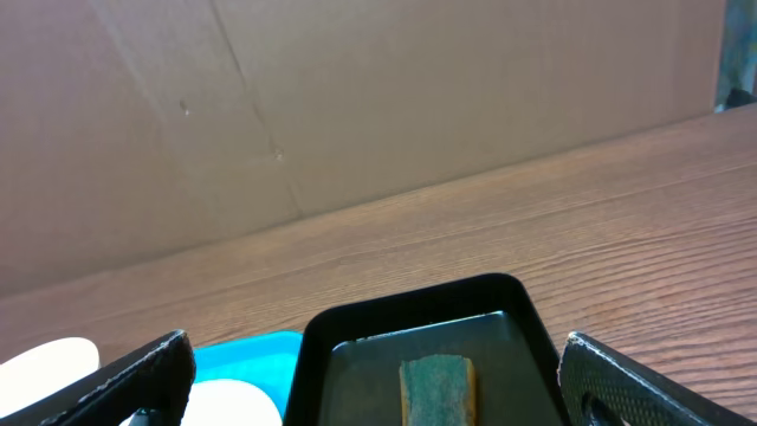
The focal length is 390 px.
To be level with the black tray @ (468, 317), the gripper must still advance 19.7cm.
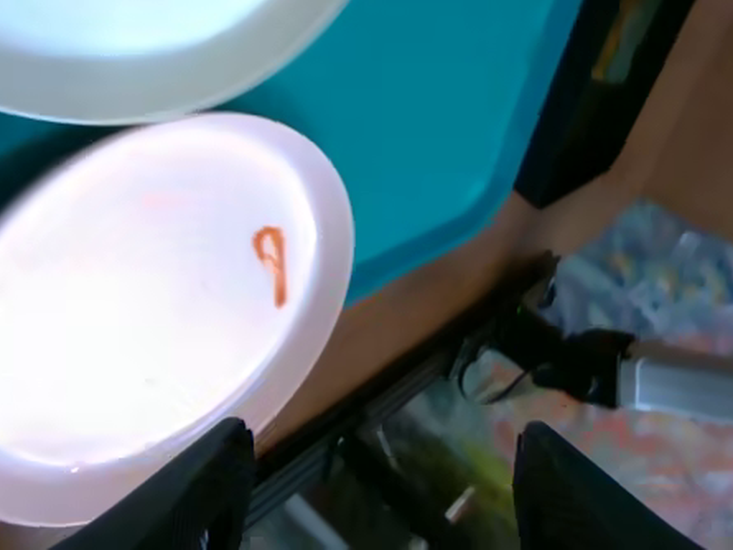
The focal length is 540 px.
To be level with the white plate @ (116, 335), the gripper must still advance 10.8cm.
